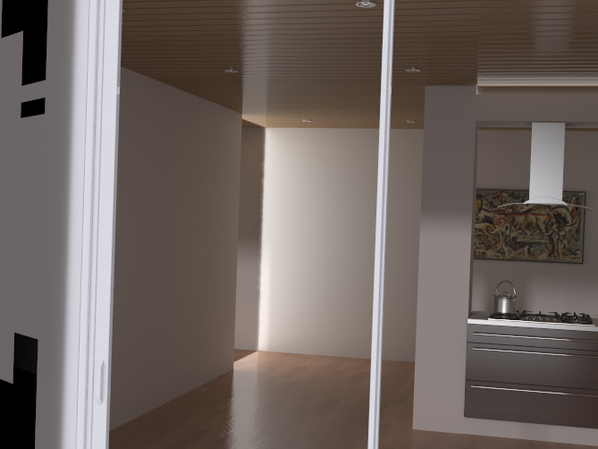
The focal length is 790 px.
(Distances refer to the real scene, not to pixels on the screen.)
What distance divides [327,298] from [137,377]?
11.3ft

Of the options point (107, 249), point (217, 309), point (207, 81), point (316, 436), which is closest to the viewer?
point (107, 249)

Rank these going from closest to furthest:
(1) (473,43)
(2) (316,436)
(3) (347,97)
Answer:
(1) (473,43), (2) (316,436), (3) (347,97)

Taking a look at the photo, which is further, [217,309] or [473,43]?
[217,309]

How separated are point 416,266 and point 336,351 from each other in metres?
1.40

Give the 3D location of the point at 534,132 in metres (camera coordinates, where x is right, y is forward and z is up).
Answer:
(1.81, 6.00, 0.71)

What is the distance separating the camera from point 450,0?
376 cm

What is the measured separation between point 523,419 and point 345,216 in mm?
3976

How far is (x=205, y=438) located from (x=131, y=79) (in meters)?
2.74

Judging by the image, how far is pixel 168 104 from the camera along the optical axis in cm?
673

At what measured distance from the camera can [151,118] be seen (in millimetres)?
6448

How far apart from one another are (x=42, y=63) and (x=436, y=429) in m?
4.26

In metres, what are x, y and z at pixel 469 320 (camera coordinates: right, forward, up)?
(1.31, 5.99, -0.74)

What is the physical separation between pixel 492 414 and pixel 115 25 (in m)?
4.21

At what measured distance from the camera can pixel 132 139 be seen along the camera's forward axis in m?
6.17

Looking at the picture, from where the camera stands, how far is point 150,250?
6.52 metres

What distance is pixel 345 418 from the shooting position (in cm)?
650

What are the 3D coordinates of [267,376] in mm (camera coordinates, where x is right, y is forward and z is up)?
(-315, 8089, -1551)

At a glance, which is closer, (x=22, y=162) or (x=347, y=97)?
(x=22, y=162)

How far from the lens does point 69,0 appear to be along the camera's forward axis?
3107mm

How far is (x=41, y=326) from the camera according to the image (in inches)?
124

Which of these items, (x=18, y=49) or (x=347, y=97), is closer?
(x=18, y=49)

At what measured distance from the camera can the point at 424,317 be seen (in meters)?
6.16
